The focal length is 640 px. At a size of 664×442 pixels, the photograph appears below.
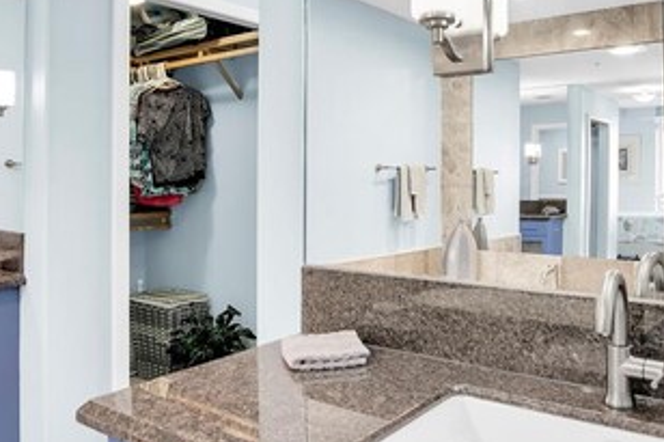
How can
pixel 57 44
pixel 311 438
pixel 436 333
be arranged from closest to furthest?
pixel 311 438
pixel 436 333
pixel 57 44

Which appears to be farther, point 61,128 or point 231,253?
point 231,253

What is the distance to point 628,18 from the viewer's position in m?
1.10

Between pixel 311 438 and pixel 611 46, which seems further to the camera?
pixel 611 46

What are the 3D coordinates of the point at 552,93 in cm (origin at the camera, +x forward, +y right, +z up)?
(123, 43, 25)

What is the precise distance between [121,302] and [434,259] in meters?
1.58

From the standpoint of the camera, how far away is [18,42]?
2.42 meters

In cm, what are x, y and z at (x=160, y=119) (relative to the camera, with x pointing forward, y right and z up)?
(360, -97, 58)

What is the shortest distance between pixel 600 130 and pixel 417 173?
40cm

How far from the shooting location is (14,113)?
97.2 inches

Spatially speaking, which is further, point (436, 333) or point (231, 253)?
point (231, 253)

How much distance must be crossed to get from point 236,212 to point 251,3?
1325 millimetres

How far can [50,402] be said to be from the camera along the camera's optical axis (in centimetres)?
233

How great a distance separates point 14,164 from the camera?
8.05 ft

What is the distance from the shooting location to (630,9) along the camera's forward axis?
43.3 inches

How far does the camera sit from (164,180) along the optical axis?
364cm

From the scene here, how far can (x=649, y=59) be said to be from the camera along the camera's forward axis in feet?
3.56

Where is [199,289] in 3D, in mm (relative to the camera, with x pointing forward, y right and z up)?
(3917, -803, -405)

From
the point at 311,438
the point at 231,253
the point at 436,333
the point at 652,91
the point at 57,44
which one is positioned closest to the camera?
the point at 311,438

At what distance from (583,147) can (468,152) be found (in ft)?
0.78

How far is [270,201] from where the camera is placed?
1.60 meters

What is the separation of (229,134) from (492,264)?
2.75m

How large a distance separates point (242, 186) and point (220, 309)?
0.74 m
